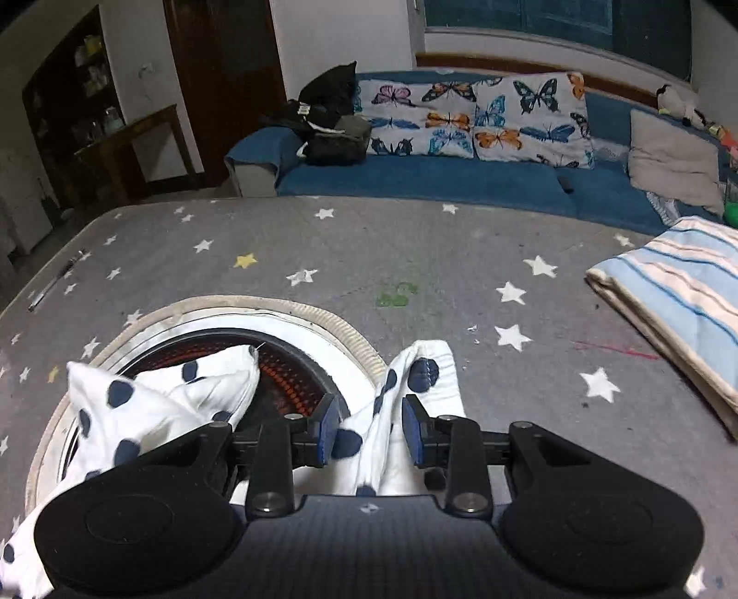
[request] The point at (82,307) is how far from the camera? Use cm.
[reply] 30.7 cm.
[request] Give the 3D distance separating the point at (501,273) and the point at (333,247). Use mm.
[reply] Close to 155 mm.
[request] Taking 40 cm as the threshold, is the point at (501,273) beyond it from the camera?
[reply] No
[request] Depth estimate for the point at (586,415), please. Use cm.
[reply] About 17.1 cm from the camera.
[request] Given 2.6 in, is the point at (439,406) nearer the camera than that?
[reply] No
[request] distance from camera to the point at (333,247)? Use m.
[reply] 0.317 m from the camera.
